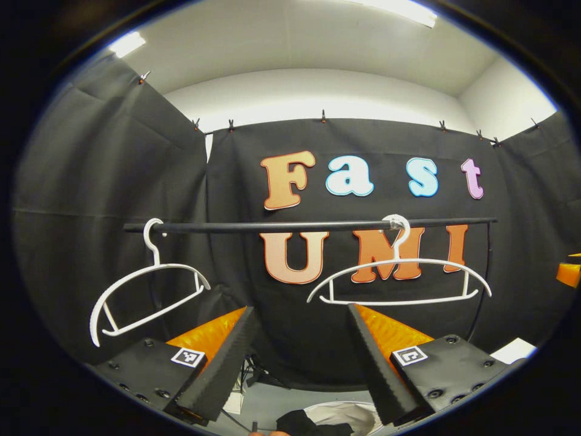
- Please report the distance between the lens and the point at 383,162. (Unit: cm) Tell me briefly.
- The point at 383,162 lies at roughly 92.9 centimetres from the camera.
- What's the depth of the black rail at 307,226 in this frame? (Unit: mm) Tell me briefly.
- From the viewpoint of this photo, the black rail at 307,226 is 304 millimetres away.
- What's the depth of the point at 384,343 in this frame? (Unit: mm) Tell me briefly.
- From the lens, the point at 384,343 is about 76 millimetres away.
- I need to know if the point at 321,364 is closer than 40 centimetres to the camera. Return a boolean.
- false
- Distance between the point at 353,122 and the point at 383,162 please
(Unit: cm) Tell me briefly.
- A string stretched from the point at 353,122 to the point at 383,162 would measure 34.4 centimetres.
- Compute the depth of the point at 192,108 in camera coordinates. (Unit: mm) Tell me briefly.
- From the viewpoint of this photo, the point at 192,108 is 1325 millimetres away.
